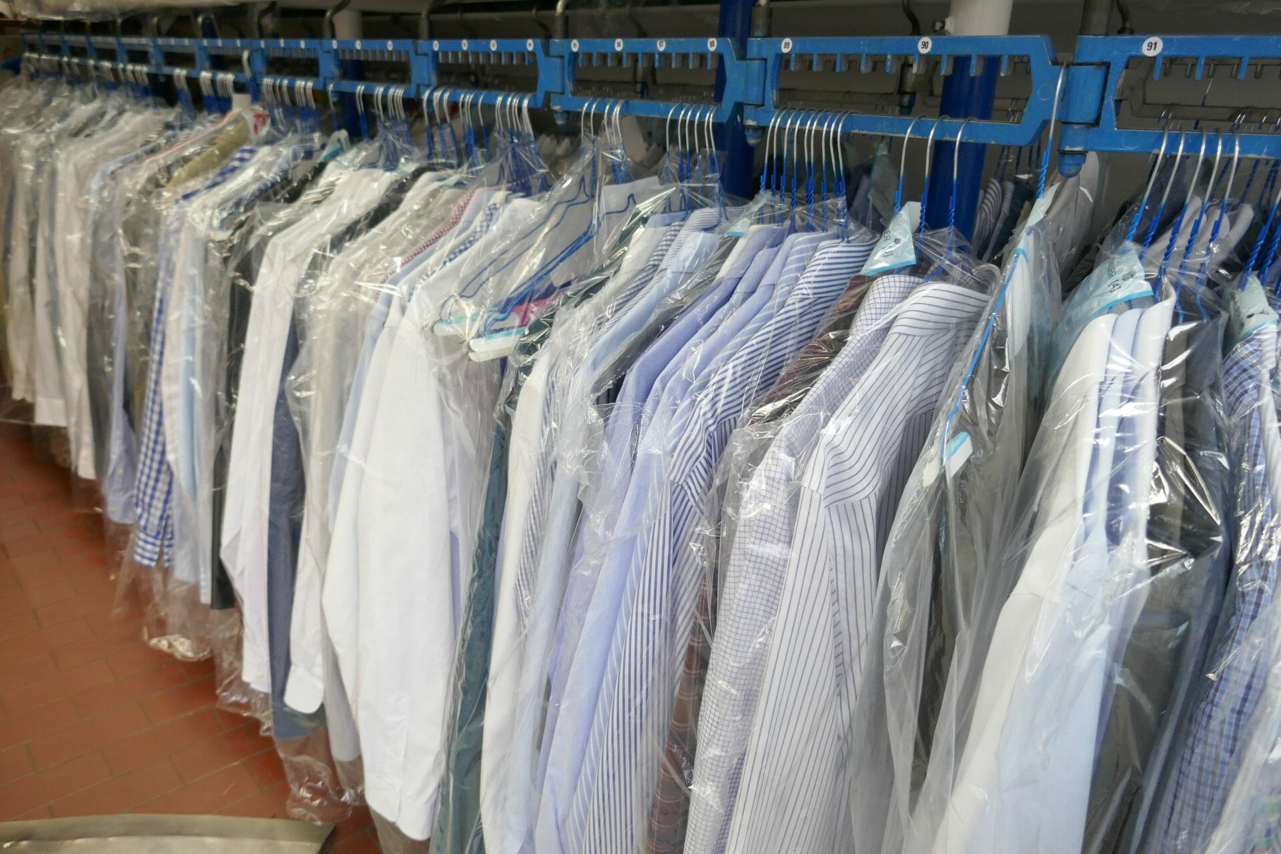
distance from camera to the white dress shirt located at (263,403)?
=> Approx. 1540 millimeters.
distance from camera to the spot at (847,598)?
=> Approx. 963 millimeters.
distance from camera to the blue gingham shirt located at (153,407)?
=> Approx. 1802 millimeters.
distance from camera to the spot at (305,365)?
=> Approx. 1450 millimeters.
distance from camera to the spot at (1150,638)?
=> Approx. 846 millimeters.
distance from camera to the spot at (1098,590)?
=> Approx. 828 millimeters.
